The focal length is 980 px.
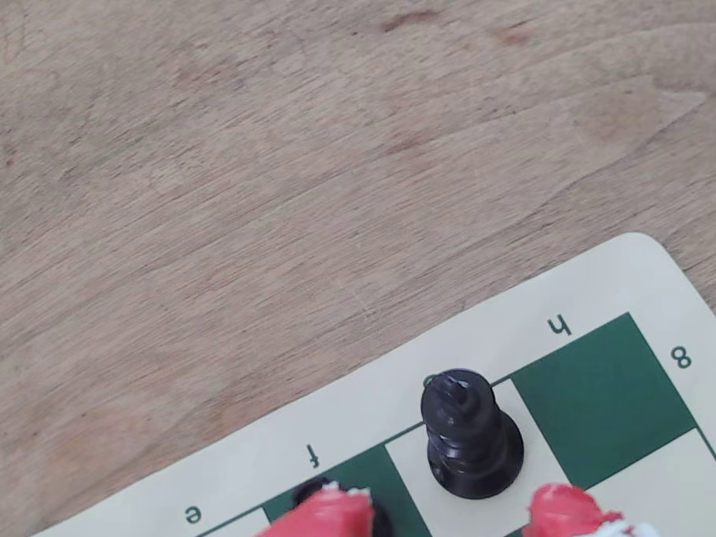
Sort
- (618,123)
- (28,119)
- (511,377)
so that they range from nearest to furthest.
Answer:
(511,377) < (618,123) < (28,119)

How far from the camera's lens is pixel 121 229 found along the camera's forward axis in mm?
298

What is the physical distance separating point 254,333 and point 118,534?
0.229 feet

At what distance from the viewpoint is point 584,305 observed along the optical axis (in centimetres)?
25.9

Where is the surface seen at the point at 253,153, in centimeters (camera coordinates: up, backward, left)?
(3.6, -30.0, 3.3)

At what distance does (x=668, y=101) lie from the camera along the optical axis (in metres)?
0.283

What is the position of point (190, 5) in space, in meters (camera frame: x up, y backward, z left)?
(0.096, -0.334, 0.062)

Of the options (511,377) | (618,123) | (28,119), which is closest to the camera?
(511,377)

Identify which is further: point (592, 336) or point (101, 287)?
point (101, 287)

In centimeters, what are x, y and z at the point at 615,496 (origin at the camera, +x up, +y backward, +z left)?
(-5.8, -23.6, -6.5)

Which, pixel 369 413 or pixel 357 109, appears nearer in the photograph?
pixel 369 413

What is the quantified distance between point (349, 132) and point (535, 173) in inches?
2.32

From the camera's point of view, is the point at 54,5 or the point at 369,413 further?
the point at 54,5

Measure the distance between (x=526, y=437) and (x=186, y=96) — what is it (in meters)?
0.159

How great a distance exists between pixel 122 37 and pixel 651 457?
231 mm

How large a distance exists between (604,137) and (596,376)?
0.076 meters

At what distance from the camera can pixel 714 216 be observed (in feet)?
0.868

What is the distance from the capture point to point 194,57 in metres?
0.322

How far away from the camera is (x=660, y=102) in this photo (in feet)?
0.930

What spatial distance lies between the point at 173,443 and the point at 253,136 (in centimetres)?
10.0

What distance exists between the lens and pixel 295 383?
0.872ft

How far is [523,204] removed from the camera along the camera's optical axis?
10.89 inches

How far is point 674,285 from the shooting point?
25.7cm
